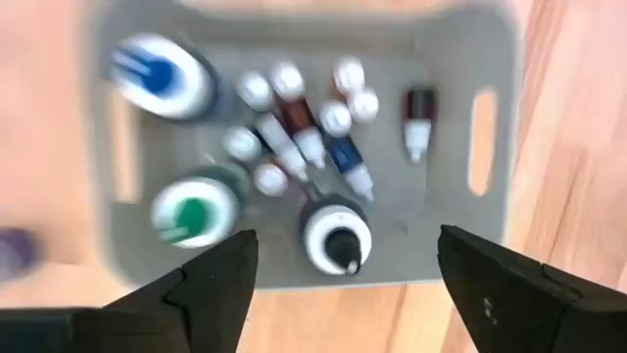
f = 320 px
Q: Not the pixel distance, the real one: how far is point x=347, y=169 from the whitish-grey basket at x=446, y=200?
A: 3.0 inches
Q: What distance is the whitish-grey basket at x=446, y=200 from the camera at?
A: 8.9 inches
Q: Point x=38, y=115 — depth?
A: 7.9 inches
